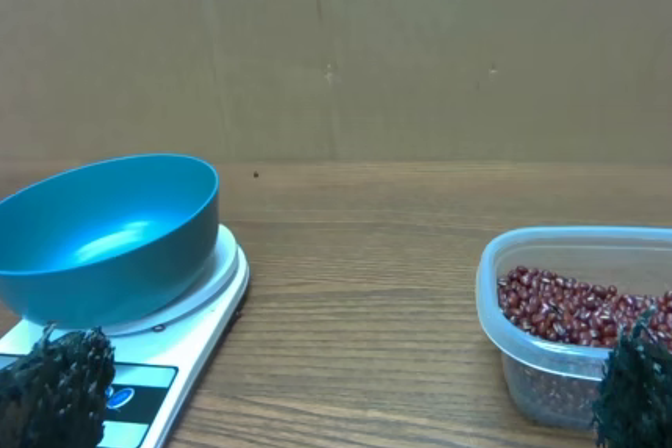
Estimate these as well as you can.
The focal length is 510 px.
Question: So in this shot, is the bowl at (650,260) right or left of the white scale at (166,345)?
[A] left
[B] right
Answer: [B] right

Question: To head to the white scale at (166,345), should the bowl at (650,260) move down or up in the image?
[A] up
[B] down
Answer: [B] down

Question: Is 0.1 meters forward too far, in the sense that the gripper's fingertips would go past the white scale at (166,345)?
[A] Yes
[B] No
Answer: [B] No

